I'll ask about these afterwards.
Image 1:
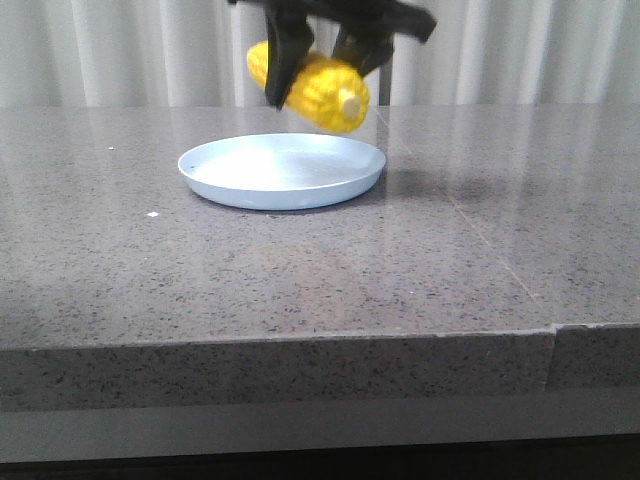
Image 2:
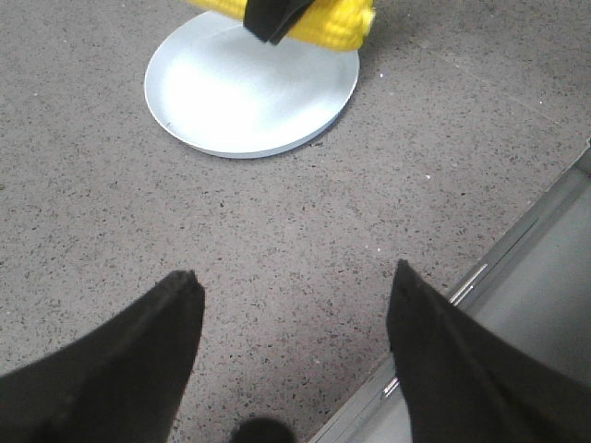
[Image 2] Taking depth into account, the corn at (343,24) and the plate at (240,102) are 123 mm apart.
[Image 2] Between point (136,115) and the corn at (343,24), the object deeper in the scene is point (136,115).
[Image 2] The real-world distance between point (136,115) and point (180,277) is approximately 322 mm.
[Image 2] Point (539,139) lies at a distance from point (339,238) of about 173 mm.
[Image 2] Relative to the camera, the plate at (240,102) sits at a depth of 389 mm.
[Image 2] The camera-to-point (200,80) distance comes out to 407 mm.
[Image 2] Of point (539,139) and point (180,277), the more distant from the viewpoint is point (539,139).
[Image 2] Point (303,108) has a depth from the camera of 378 mm.
